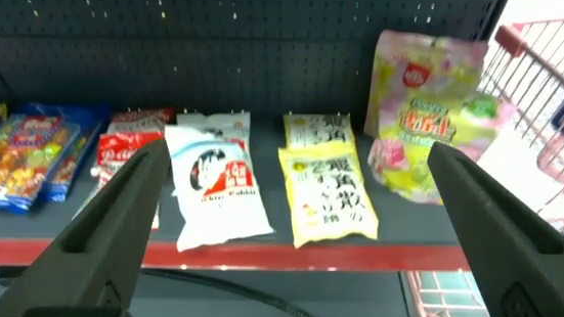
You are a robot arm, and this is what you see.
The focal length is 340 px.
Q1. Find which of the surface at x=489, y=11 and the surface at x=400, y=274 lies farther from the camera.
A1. surface at x=400, y=274

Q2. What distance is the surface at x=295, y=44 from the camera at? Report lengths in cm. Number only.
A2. 57.5

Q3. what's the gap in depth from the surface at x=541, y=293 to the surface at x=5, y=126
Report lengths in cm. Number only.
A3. 53.3

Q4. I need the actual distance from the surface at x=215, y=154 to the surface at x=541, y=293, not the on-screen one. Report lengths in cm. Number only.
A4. 47.4

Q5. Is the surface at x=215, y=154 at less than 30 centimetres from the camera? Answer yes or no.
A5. No

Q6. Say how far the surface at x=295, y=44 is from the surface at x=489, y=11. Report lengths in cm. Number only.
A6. 30.3

